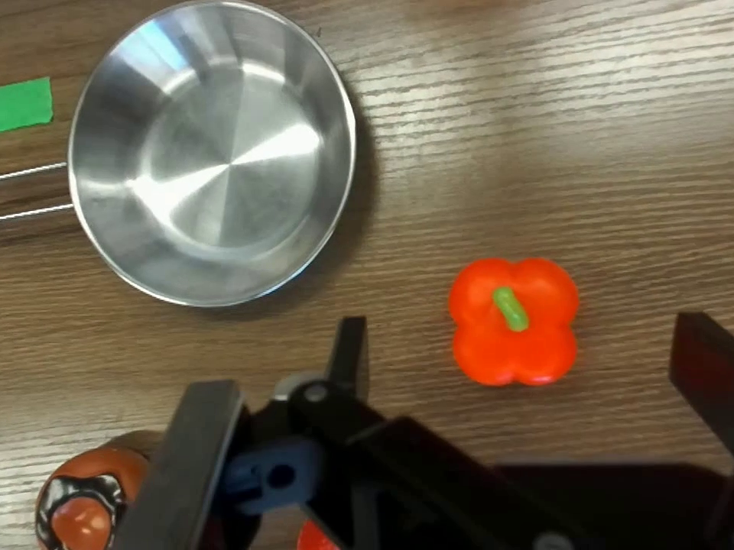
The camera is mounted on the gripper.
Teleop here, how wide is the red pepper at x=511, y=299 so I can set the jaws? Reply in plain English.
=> Measured across, the red pepper at x=511, y=299 comes to 4.1cm.
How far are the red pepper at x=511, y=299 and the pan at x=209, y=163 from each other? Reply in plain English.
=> The distance separating the red pepper at x=511, y=299 and the pan at x=209, y=163 is roughly 16.8cm.
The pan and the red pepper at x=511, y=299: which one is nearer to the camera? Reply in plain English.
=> Between the red pepper at x=511, y=299 and the pan, the nearer to the camera turns out to be the red pepper.
